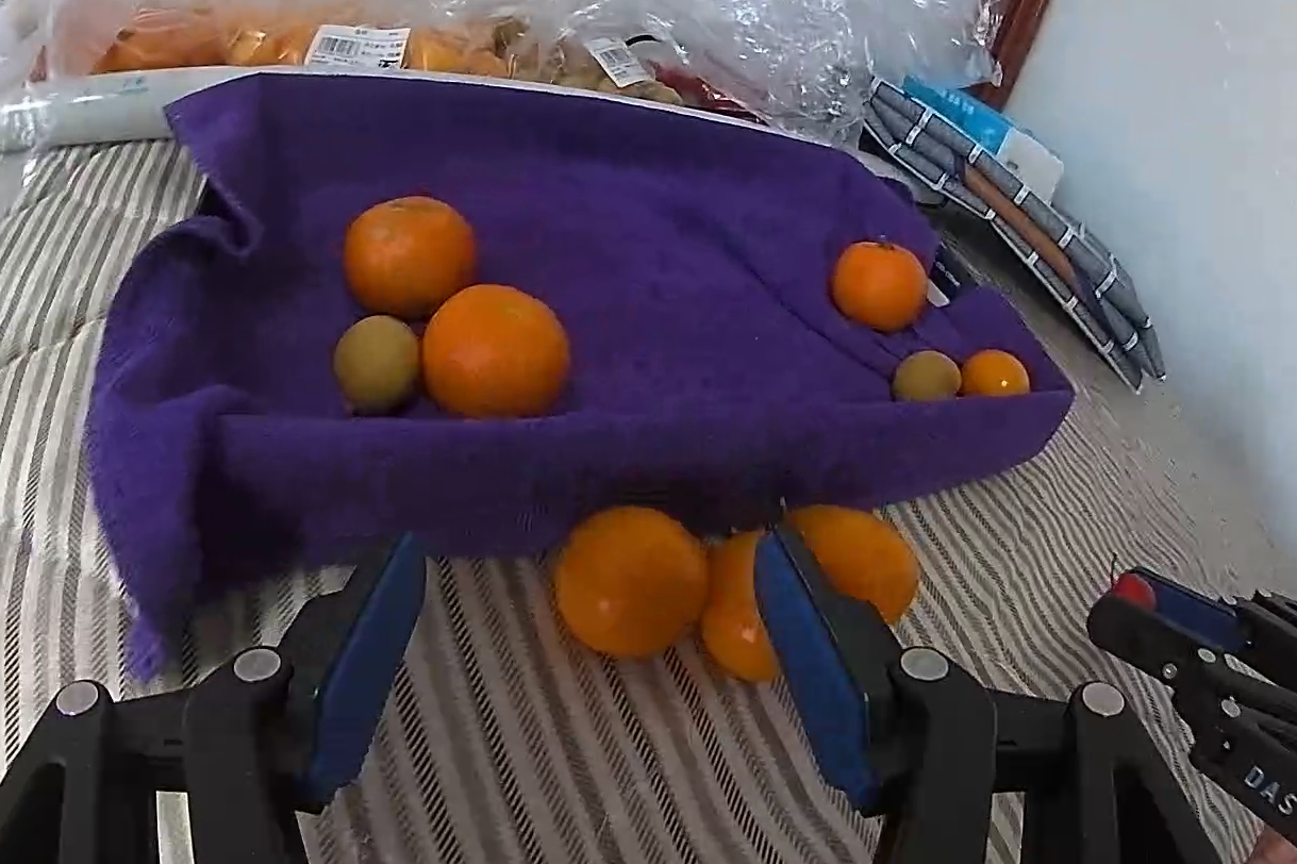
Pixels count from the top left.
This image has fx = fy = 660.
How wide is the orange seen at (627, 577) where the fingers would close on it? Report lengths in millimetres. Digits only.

33

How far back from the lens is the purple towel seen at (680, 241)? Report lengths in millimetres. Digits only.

280

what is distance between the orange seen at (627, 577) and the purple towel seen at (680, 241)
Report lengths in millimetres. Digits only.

182

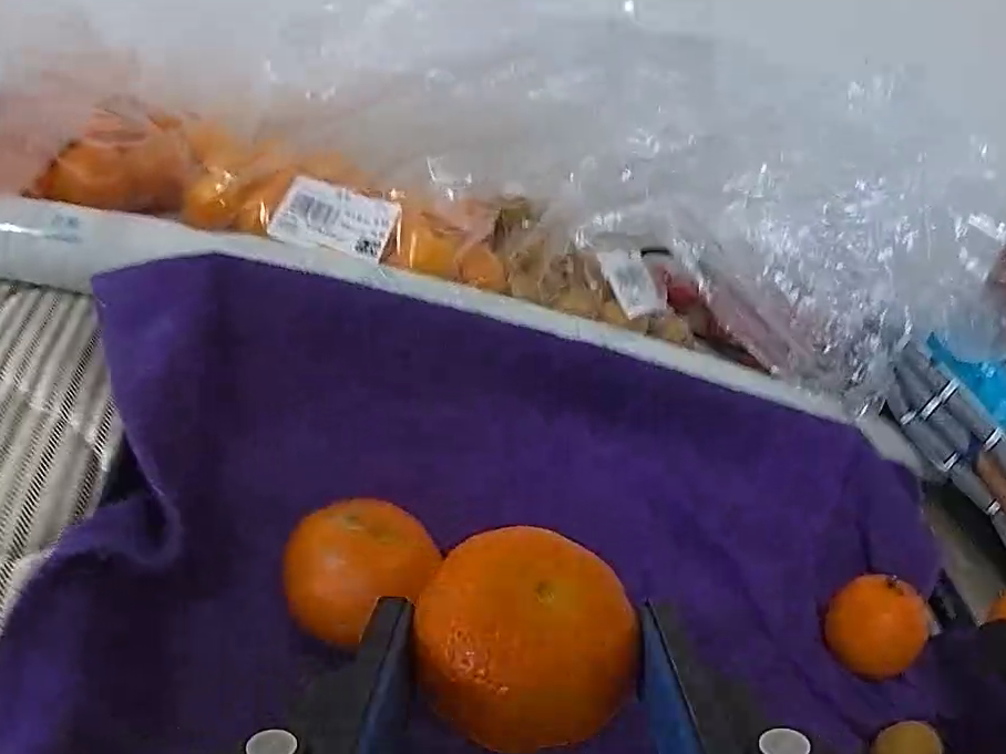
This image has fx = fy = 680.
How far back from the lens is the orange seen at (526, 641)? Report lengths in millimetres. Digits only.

102

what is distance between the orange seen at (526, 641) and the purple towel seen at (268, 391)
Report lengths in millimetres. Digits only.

156

